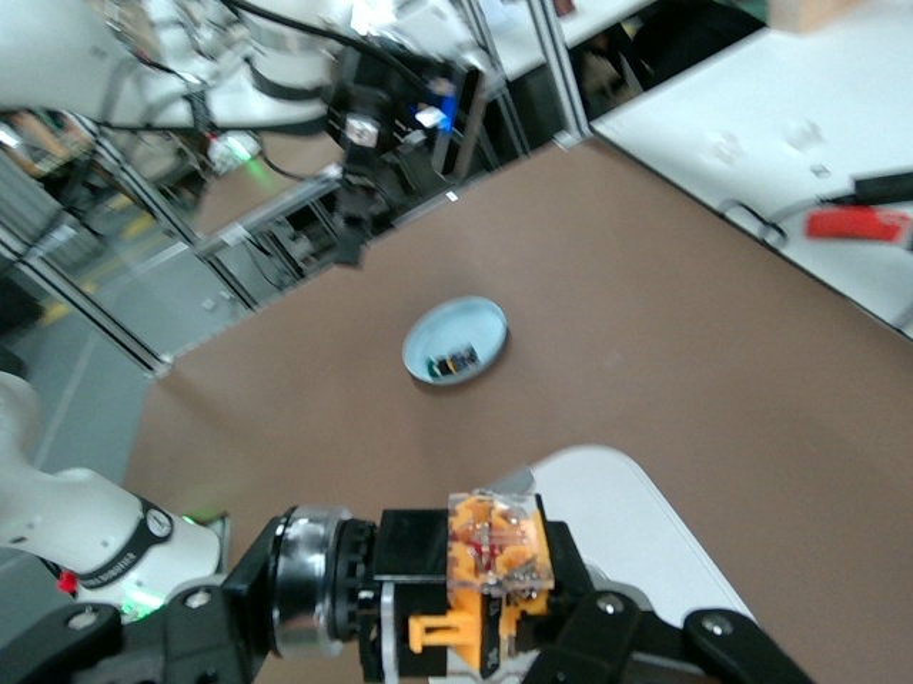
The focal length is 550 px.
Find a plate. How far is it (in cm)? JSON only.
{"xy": [458, 338], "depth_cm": 93.5}
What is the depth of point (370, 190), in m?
0.488
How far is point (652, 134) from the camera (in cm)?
115.0
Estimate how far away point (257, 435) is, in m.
0.996
